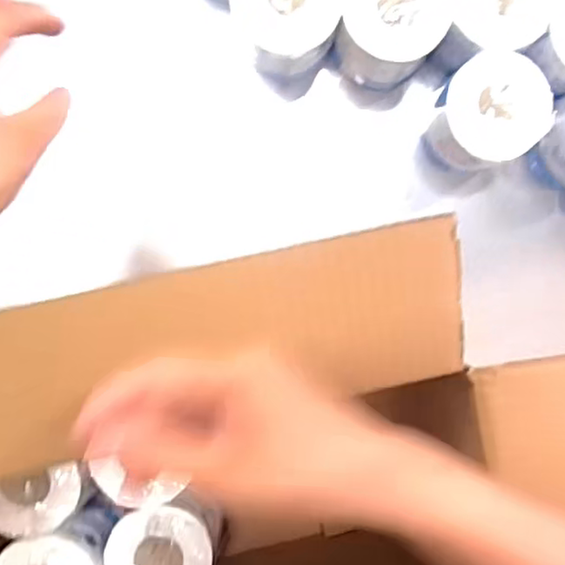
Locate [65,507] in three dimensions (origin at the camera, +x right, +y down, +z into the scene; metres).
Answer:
(-0.193, 0.203, 0.573)

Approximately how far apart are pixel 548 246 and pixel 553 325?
0.106m

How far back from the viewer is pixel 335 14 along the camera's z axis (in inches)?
22.24

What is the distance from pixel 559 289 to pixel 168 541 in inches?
20.84

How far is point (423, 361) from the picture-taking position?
0.352 m

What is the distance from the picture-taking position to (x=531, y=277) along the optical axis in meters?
0.747

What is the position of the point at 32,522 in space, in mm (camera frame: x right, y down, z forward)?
(-222, 216, 572)

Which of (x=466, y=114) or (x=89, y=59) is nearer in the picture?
(x=466, y=114)

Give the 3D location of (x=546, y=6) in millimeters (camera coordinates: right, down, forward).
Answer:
(243, -252, 570)

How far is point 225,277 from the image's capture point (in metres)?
0.308

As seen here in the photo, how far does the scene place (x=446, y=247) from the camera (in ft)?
1.055

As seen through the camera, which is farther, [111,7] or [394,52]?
[111,7]

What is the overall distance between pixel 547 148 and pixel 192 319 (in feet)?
1.593

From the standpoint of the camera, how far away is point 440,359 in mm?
353

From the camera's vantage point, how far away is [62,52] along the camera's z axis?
700mm

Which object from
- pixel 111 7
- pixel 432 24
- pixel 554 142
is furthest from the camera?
pixel 111 7

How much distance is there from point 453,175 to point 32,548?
0.550 meters

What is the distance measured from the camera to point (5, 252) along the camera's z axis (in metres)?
0.707

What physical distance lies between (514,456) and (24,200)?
0.575 meters

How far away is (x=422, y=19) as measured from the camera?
1.849 feet

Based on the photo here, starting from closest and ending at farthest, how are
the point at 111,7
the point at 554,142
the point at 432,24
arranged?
the point at 432,24 < the point at 554,142 < the point at 111,7

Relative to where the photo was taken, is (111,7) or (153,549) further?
(111,7)

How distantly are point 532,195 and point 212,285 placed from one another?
0.518 metres
